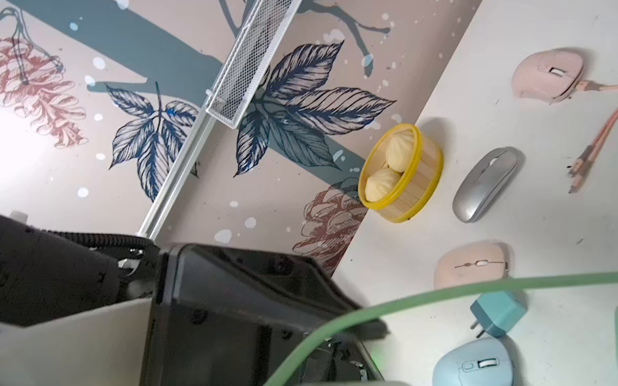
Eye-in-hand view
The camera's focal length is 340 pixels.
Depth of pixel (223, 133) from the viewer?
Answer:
Looks like 0.709 meters.
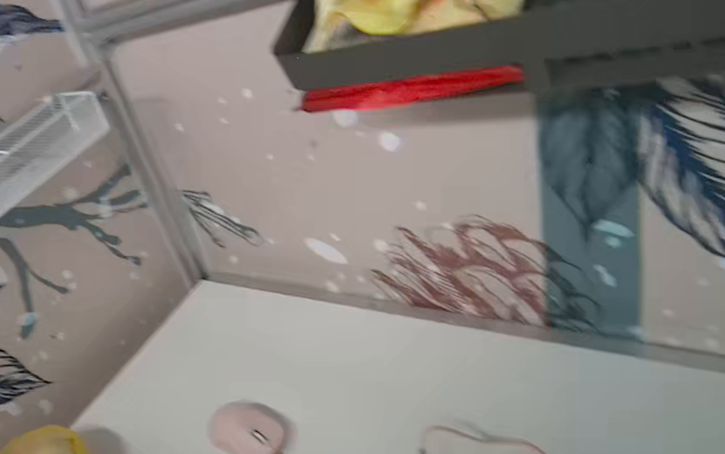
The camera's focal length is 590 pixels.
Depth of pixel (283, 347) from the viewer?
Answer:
Looks like 0.788 meters.
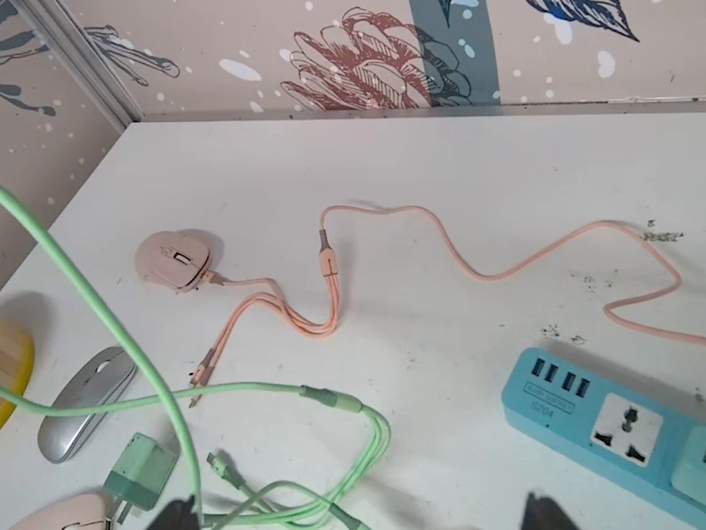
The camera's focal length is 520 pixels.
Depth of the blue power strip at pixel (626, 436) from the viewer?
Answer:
Looks like 0.332 meters.
